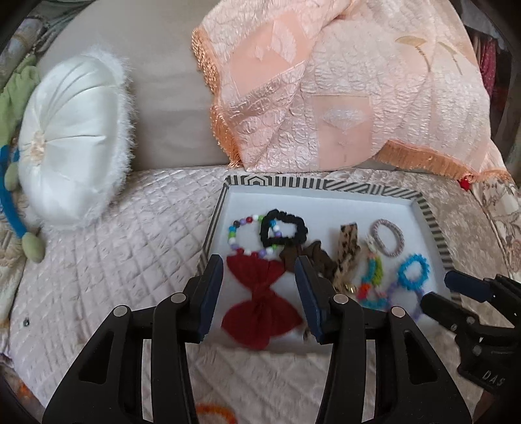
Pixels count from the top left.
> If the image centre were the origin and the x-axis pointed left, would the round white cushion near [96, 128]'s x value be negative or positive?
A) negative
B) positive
B
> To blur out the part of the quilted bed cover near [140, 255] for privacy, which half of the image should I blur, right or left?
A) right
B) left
B
